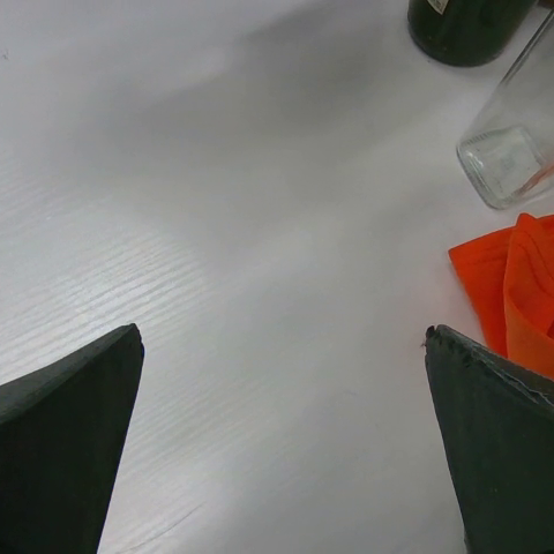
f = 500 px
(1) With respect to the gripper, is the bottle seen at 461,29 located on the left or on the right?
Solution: right
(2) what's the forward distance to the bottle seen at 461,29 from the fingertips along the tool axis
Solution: roughly 227 millimeters
